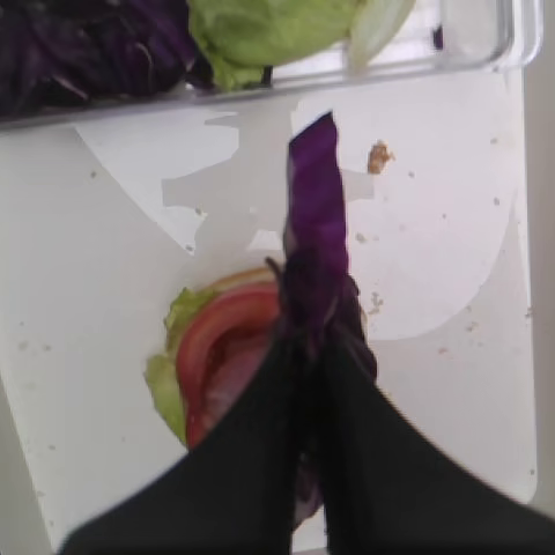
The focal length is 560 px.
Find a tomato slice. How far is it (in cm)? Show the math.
Location: (224, 346)
Opposite edges: (185, 406), (266, 283)
Span in pixels = √((266 - 185)² + (406 - 283)²) = 147 px
Physical span ≈ 5.8 cm
Depth = focal length · physical span / span in pixels = 560 · 5.8 / 147 = 22.1 cm
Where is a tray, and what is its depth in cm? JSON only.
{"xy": [491, 35], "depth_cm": 18.3}
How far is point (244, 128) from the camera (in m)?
0.226
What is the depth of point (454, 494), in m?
0.064
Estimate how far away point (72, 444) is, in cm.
25.4
